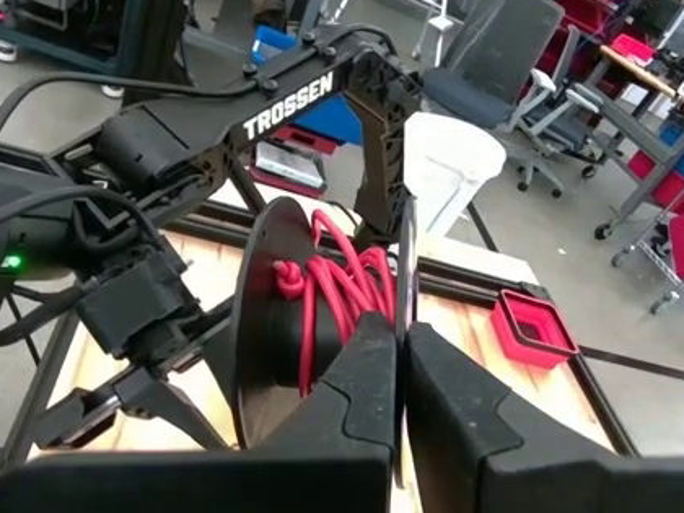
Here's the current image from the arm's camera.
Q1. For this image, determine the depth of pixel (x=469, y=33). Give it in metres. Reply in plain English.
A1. Around 3.00 meters.

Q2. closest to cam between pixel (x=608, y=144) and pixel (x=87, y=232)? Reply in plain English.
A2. It's pixel (x=87, y=232).

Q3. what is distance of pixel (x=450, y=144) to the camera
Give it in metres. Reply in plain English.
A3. It's about 1.93 meters away.

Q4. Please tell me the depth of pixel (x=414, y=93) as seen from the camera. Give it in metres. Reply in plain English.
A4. It's roughly 0.52 meters from the lens.

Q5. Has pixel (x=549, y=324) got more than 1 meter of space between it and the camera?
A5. no

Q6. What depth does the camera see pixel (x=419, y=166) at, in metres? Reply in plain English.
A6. Around 1.94 meters.

